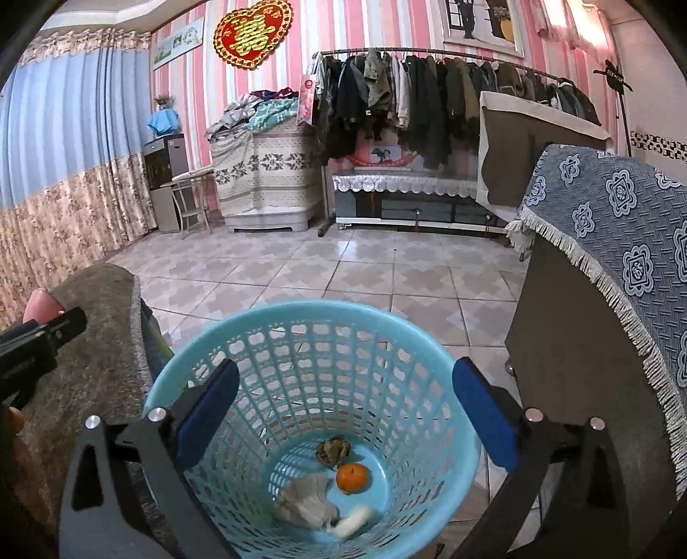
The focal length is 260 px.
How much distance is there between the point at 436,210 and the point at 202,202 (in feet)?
6.955

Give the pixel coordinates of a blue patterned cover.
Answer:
(610, 241)

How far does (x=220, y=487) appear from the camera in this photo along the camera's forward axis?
0.181 metres

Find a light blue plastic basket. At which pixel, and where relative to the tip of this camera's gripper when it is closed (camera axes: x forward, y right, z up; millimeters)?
[318, 318], offset (137, -28, 0)

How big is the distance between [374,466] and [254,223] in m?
1.900

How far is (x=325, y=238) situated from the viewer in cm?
176.2

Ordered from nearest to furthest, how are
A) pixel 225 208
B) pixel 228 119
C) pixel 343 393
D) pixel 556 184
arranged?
1. pixel 343 393
2. pixel 556 184
3. pixel 228 119
4. pixel 225 208

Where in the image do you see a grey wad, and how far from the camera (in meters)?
(307,501), 0.246 meters

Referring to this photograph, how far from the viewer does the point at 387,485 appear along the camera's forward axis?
0.908ft

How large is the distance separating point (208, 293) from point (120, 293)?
3.155 ft

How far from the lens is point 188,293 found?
4.080 feet

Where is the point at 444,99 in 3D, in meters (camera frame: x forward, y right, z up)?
(1.244, 0.608, 1.111)

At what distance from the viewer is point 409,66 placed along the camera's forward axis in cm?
119.8

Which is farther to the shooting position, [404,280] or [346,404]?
[404,280]

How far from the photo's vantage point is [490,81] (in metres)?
1.103

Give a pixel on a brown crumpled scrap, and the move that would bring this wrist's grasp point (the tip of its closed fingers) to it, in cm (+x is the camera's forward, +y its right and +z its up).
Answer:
(333, 449), offset (17.9, -1.6, -19.1)

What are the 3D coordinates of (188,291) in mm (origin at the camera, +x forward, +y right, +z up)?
(1261, -851, -51)

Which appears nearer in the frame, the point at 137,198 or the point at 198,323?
the point at 198,323

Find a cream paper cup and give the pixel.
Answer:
[354, 520]

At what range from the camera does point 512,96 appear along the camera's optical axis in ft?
3.522

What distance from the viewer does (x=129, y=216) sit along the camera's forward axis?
6.595ft

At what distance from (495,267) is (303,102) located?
1.542 m
